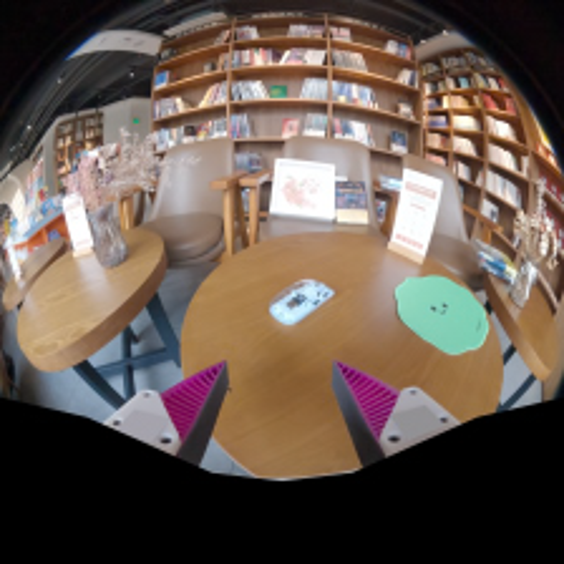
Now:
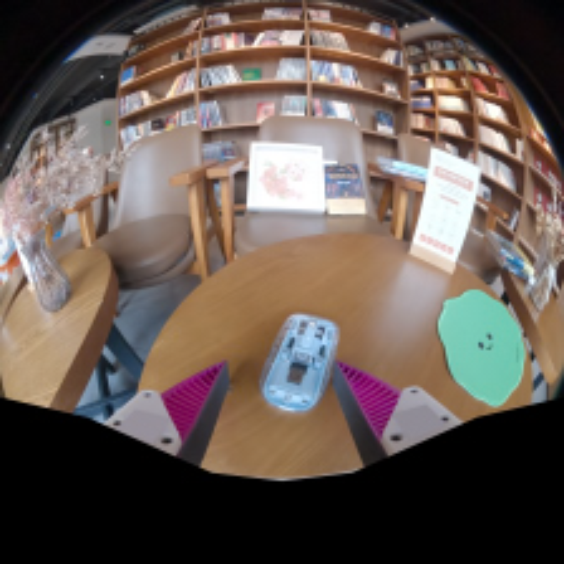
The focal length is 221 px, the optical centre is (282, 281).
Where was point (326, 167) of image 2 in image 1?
[336, 183]
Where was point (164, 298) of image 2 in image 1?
[189, 286]
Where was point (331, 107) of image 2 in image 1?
[349, 126]
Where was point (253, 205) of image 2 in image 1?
[274, 210]
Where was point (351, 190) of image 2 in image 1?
[357, 202]
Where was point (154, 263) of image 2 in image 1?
[191, 247]
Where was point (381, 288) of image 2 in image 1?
[357, 265]
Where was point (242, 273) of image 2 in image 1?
[264, 250]
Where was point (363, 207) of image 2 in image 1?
[366, 218]
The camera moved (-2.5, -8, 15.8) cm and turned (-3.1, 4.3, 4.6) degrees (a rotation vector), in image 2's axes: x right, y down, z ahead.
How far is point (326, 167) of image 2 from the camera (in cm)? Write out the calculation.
In image 1: (336, 183)
Lens distortion: too large to triangulate
Depth ≈ 78.2 cm
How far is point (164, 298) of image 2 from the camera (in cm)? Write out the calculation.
In image 1: (189, 286)
Lens distortion: too large to triangulate
Depth ≈ 107.5 cm
